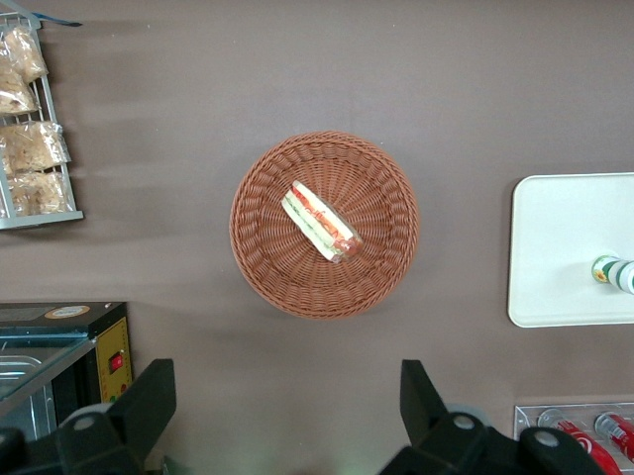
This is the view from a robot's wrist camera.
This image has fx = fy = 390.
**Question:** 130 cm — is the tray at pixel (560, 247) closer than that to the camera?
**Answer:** Yep

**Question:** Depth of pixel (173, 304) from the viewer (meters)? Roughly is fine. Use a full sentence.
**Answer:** The camera sees pixel (173, 304) at a depth of 0.64 m.

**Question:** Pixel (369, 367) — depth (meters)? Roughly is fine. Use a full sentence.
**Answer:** Pixel (369, 367) sits 0.66 m from the camera.

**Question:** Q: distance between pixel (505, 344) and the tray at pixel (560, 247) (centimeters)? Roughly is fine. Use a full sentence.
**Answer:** In the real scene, pixel (505, 344) and the tray at pixel (560, 247) are separated by 19 cm, point to point.

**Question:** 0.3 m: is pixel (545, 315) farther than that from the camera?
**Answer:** Yep

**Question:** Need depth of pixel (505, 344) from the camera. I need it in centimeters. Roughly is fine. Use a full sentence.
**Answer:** The estimated depth of pixel (505, 344) from the camera is 66 cm.

